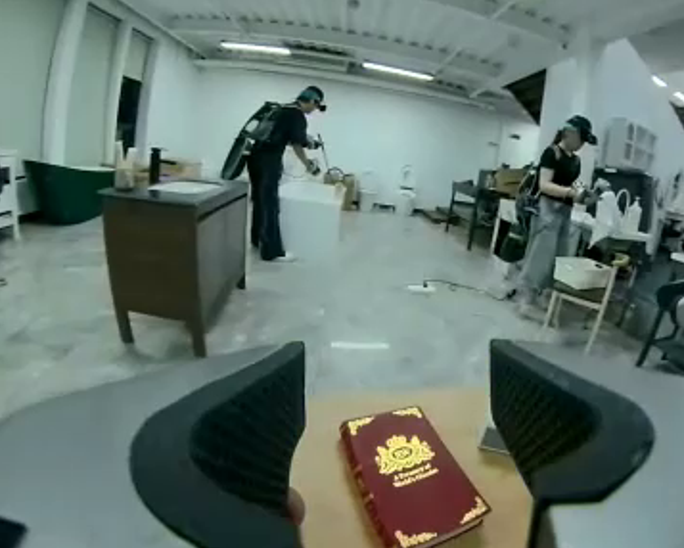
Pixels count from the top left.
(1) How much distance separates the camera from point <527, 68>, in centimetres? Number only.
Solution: 274.8
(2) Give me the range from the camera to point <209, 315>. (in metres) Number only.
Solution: 1.432
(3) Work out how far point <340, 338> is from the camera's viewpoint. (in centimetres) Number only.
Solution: 170.6
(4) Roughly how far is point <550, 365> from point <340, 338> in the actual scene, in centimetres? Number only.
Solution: 167.8
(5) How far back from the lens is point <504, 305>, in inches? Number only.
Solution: 85.9
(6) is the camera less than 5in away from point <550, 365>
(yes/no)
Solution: Yes
